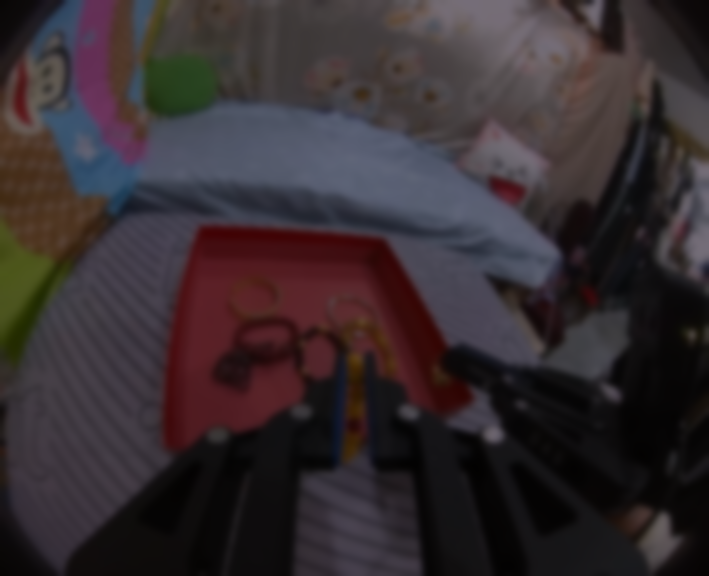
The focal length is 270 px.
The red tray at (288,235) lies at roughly 316 mm from the camera.
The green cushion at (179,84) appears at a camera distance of 595 mm.
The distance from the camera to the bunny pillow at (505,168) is 965 mm.
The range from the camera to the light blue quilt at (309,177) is 485 mm.
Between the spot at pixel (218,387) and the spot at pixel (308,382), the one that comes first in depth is the spot at pixel (218,387).
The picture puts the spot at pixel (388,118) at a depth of 1072 mm.
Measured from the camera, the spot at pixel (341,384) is 91 mm away.
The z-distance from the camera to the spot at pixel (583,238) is 1099 mm.
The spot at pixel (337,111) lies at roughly 995 mm from the camera.
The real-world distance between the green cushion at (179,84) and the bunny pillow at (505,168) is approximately 1329 mm.
